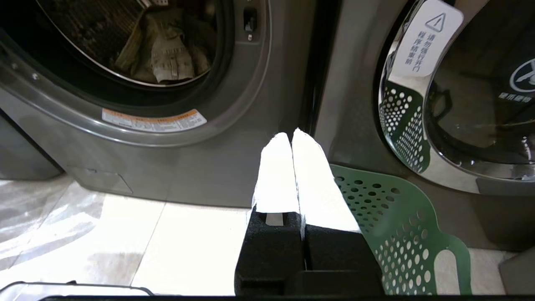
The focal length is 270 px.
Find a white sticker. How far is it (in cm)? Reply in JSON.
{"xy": [437, 20], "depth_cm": 31.7}
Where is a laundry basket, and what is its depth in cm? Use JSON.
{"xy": [391, 207], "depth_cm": 60.8}
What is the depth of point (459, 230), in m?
0.684
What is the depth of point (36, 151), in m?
0.777
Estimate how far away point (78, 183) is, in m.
0.868
